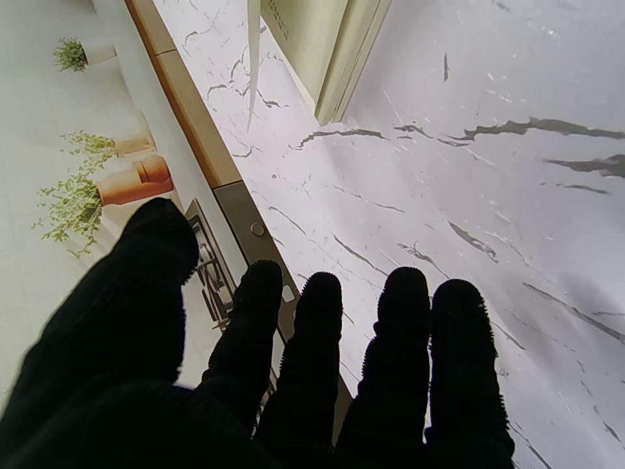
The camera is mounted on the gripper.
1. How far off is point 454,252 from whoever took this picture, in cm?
about 16.8 cm
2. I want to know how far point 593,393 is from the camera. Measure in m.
about 0.128 m
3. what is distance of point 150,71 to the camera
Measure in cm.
about 80.7 cm
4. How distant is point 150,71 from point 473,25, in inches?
about 33.9 in
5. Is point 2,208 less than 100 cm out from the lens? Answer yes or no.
yes
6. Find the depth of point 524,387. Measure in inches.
about 6.2 in
